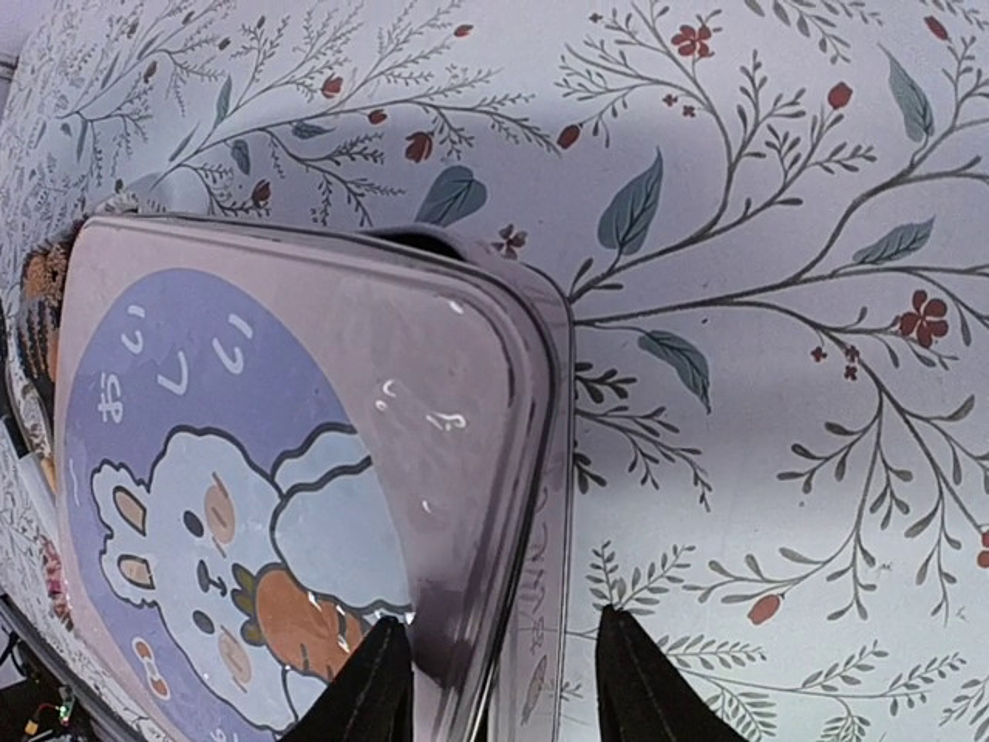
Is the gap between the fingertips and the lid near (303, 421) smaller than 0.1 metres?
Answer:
yes
